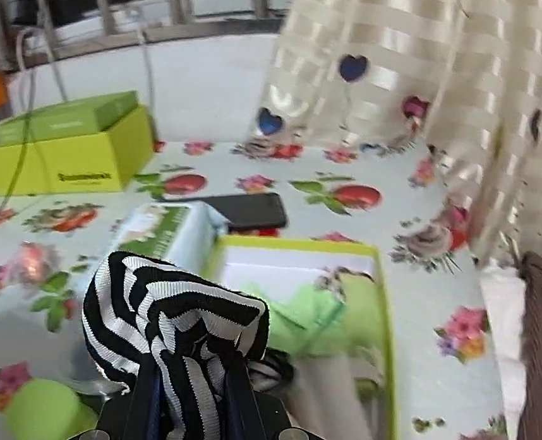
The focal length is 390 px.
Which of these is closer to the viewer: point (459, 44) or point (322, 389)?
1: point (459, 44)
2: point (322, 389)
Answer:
2: point (322, 389)
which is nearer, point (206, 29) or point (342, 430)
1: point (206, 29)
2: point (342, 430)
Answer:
2: point (342, 430)
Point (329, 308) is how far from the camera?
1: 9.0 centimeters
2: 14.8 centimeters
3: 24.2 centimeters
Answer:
3: 24.2 centimeters
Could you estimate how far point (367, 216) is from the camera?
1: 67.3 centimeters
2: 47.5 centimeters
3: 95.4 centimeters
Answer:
2: 47.5 centimeters
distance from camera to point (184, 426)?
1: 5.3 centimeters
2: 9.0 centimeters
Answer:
2: 9.0 centimeters
